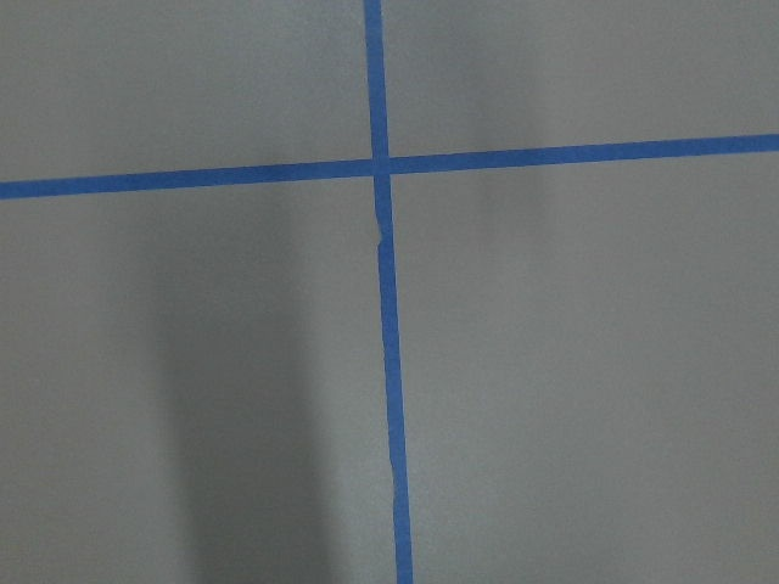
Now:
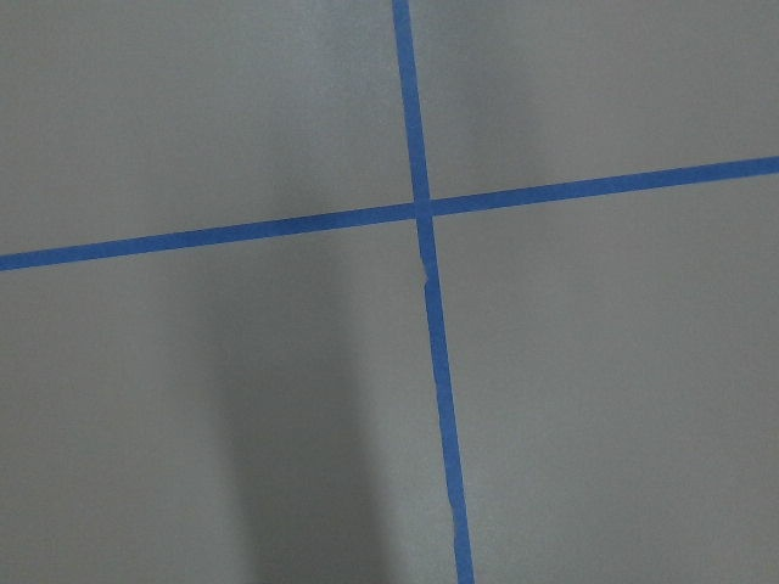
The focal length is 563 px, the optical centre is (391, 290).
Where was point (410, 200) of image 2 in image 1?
[368, 156]
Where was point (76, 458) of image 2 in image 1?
[6, 404]
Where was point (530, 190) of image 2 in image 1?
[491, 154]
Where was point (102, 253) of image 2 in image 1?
[40, 192]
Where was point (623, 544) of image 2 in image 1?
[559, 512]
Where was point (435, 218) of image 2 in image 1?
[392, 176]
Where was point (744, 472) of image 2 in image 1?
[681, 448]
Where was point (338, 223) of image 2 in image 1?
[293, 175]
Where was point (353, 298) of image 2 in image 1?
[304, 254]
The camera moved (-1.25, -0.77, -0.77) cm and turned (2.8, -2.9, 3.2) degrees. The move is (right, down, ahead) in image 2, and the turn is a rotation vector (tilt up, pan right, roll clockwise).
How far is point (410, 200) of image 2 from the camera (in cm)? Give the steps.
Match in image 1: (368, 156)
Lens distortion: small
With the camera's turn undone = (368, 156) rotated by (-2.8, 2.9, -3.2) degrees = (390, 186)
Shift in x = 390 - 410 = -20 px
Pixels from centre = 390 - 391 = -1 px
Depth = (focal length * move right - pixels from centre * move ahead) / shift = (563 * (-1.25) - (-1) * (-0.77)) / (-20) = (-703.75 - 0.77) / (-20) = -704.52 / (-20) = 35.2 cm
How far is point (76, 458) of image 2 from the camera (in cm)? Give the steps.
Match in image 1: (6, 404)
Lens distortion: small
With the camera's turn undone = (6, 404) rotated by (-2.8, 2.9, -3.2) degrees = (50, 449)
Shift in x = 50 - 76 = -26 px
Pixels from centre = 50 - 391 = -341 px
Depth = (focal length * move right - pixels from centre * move ahead) / shift = (563 * (-1.25) - (-341) * (-0.77)) / (-26) = (-703.75 - 262.57) / (-26) = -966.32 / (-26) = 37.2 cm
